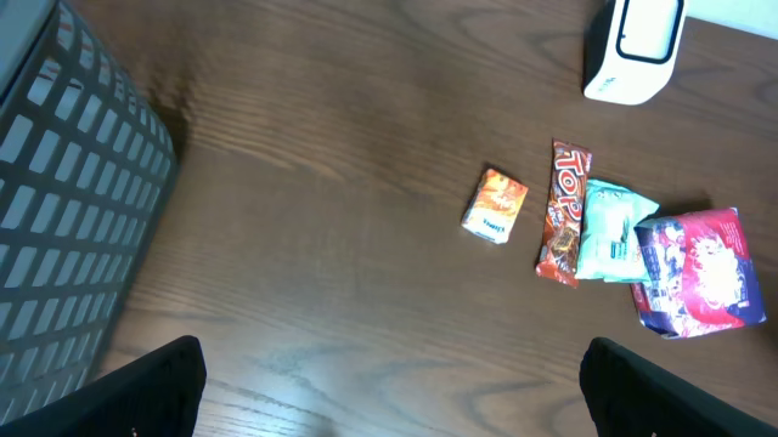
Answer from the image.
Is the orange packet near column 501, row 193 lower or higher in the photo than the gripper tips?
higher

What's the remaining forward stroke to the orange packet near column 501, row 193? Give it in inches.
14.0 inches

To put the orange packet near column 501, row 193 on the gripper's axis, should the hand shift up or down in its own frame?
down

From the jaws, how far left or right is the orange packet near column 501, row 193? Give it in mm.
right by 128 millimetres

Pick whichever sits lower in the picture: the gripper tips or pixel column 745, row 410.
pixel column 745, row 410

